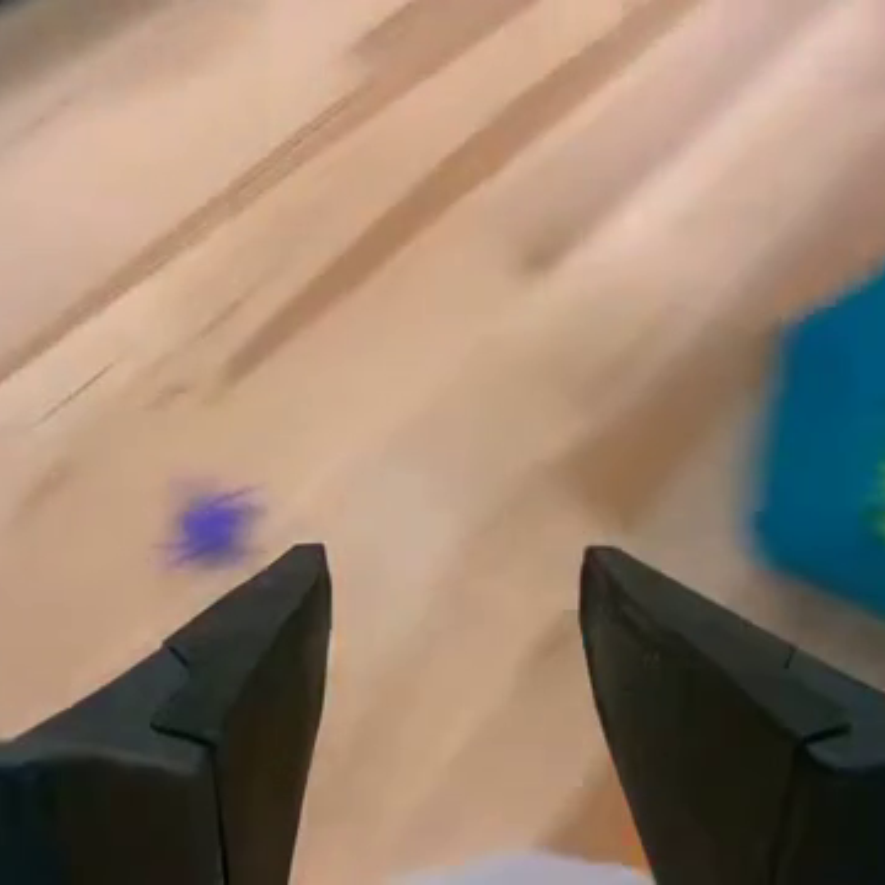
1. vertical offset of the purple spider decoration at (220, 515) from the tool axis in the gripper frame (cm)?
down: 5.0 centimetres
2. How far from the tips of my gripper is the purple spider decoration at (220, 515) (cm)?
15.5 centimetres
